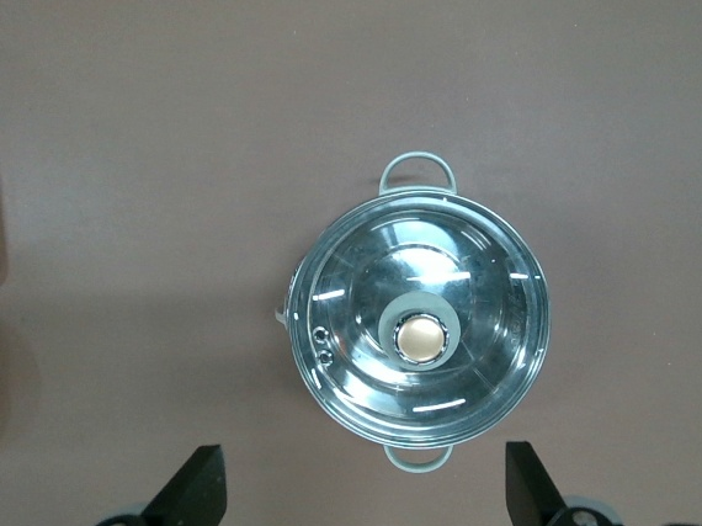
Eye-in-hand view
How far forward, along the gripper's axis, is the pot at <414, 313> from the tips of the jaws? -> 9.1 inches
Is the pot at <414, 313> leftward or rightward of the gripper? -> right
